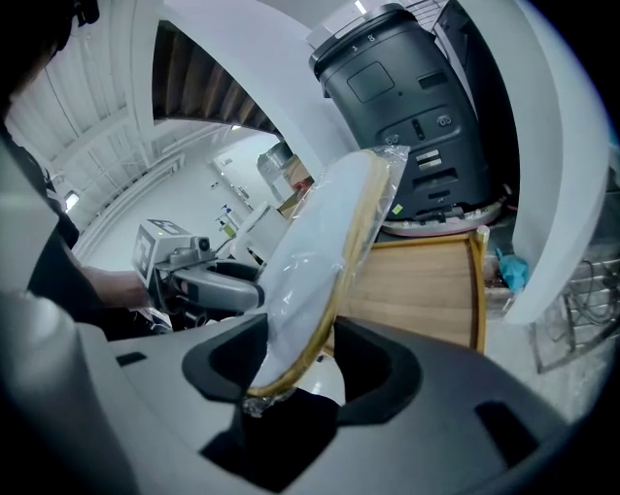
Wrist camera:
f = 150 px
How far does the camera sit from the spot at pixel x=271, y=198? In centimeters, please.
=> 353 cm
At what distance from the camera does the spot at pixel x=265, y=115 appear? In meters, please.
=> 1.77 m
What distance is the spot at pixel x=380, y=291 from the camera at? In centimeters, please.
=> 29 cm
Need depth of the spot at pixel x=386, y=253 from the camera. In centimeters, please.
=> 35 cm
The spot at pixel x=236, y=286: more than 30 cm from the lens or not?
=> no
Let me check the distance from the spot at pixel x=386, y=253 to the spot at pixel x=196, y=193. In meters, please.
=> 3.50 m
